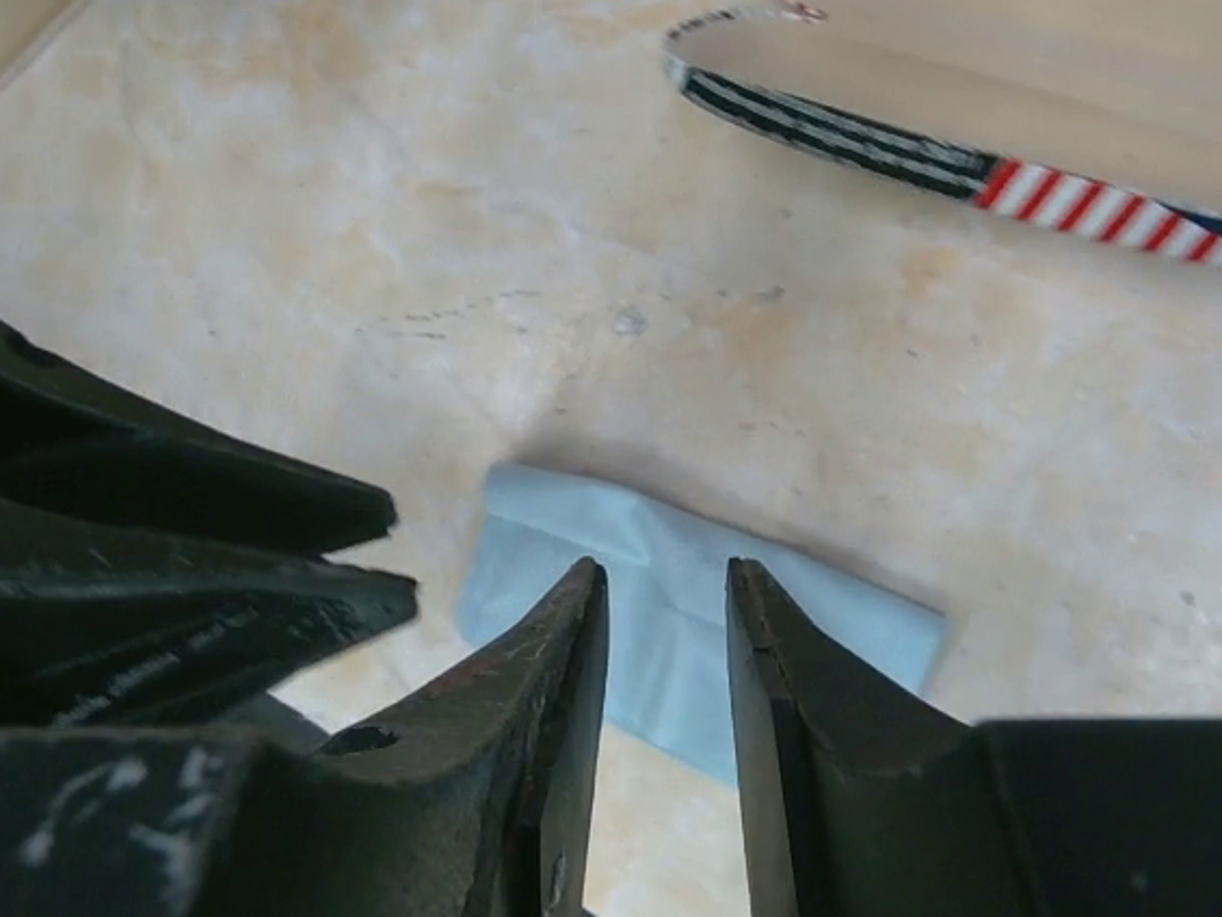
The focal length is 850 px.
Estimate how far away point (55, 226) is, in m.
0.33
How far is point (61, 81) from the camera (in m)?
0.33
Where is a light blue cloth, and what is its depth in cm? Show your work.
Pixel: (665, 554)
Edges: (638, 734), (728, 528)
Size in pixels = sqrt((728 - 638)**2 + (734 - 528)**2) = 225 px
Physical size ~ 6.5 cm
Depth = focal length * physical size / size in pixels = 850 * 6.5 / 225 = 24.6 cm
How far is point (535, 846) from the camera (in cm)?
7.2
